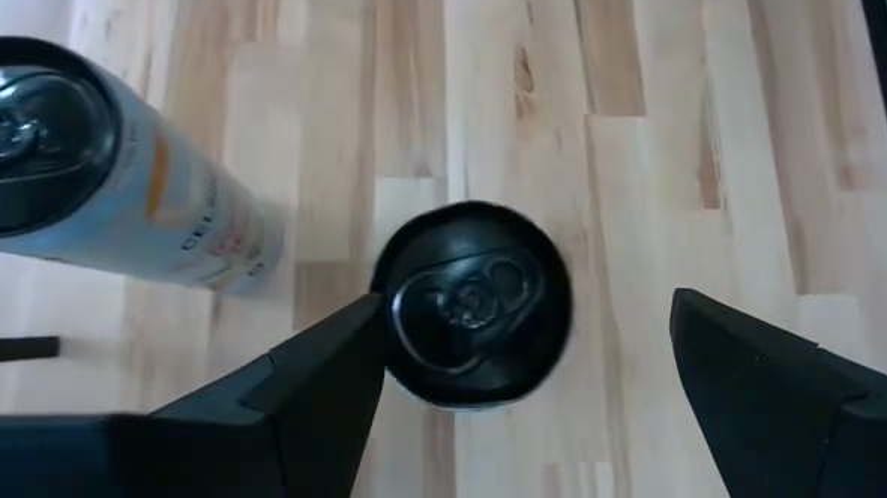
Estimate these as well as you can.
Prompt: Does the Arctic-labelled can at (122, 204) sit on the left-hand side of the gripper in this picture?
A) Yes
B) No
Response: A

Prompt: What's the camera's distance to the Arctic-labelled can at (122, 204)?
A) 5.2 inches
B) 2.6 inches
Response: A

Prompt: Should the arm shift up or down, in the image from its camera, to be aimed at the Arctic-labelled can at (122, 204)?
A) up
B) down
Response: A

